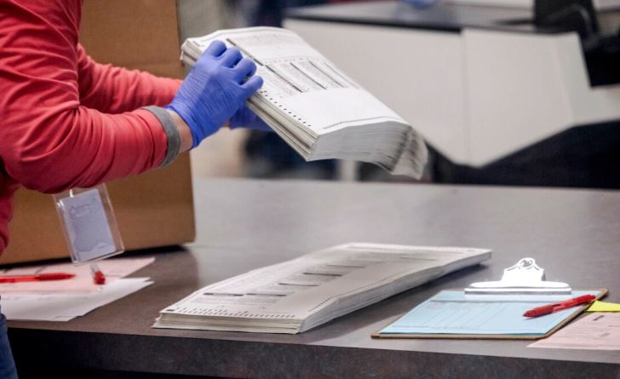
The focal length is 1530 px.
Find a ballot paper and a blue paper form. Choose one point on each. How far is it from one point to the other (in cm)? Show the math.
Ballot paper: at (314, 289), depth ≈ 177.6 cm
Blue paper form: at (481, 314), depth ≈ 166.7 cm
Difference in the image plane ≈ 18.3 cm
Depth difference = 177.6 - 166.7 = 10.9 cm
Distance = √(difference in the image plane² + depth difference²) = √(18.3² + 10.9²) = 21.3 cm
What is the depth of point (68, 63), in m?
1.660
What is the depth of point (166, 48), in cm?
212.8
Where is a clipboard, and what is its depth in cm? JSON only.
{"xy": [499, 335], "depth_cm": 158.2}
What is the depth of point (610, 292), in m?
1.738
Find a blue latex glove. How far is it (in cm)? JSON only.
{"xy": [215, 89], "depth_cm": 176.5}
